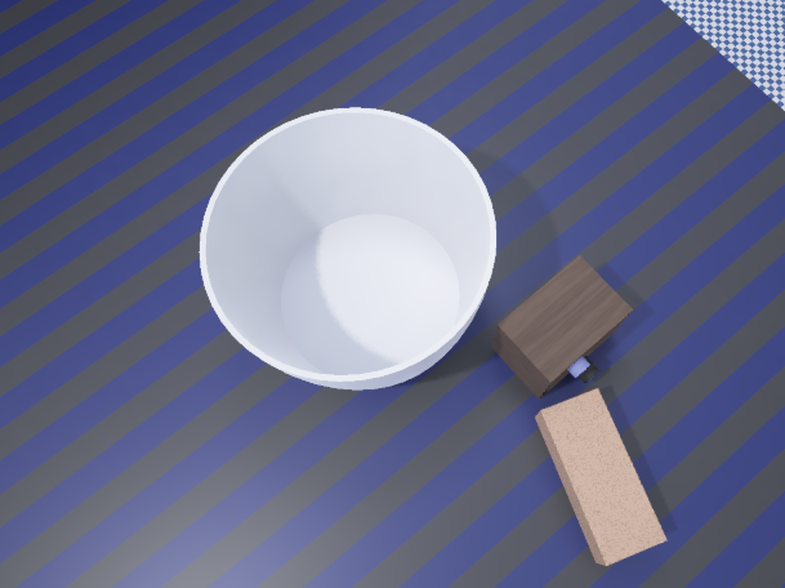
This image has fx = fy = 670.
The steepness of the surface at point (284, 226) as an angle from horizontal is 78°.
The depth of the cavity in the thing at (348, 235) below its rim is 5.7 in.
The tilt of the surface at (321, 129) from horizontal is 87°.
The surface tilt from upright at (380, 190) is 12°.
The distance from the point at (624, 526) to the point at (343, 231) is 15.0 in.
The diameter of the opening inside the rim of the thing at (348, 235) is 8.7 in.
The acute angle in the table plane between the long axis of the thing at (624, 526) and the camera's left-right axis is 71°.
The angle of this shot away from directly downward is 20°.
